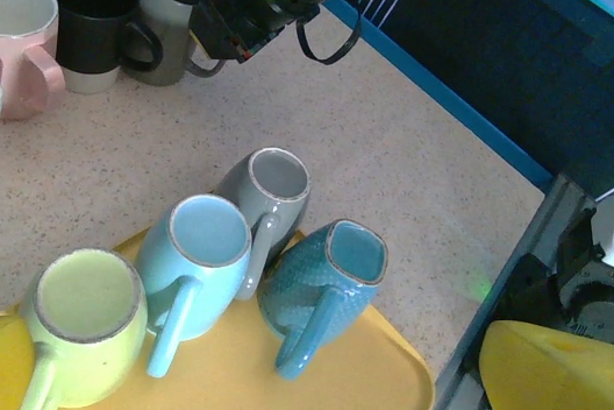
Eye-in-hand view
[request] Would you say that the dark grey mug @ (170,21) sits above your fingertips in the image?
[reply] yes
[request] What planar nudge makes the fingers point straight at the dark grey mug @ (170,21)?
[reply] 85mm left, 8mm up
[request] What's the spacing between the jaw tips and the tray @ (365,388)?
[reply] roughly 330mm
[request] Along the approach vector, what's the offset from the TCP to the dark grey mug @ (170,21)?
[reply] roughly 393mm
